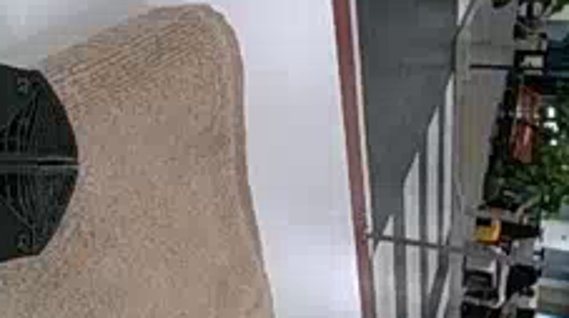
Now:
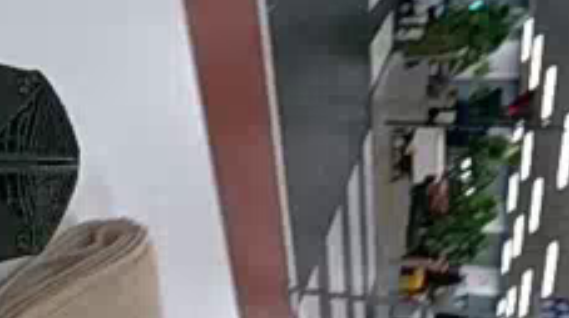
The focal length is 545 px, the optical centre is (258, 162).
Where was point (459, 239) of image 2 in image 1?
[542, 191]
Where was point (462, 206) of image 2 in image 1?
[547, 157]
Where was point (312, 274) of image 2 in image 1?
[388, 220]
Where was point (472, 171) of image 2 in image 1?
[560, 120]
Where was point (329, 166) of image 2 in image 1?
[409, 111]
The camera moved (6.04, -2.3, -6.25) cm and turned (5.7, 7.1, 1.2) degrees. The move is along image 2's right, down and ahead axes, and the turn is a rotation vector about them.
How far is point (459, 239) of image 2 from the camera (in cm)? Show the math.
Same point in image 1: (542, 191)
Lens distortion: small
With the camera's turn undone = (542, 191) rotated by (-5.7, -7.1, -1.2) degrees = (464, 238)
Shift in x = 464 − 459 = 5 px, too small to triangulate
Estimated depth ≈ 1011.1 cm
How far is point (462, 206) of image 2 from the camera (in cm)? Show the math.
Same point in image 1: (547, 157)
Lens distortion: small
With the camera's turn undone = (547, 157) rotated by (-5.7, -7.1, -1.2) degrees = (467, 205)
Shift in x = 467 − 462 = 5 px, too small to triangulate
Estimated depth ≈ 1045.9 cm
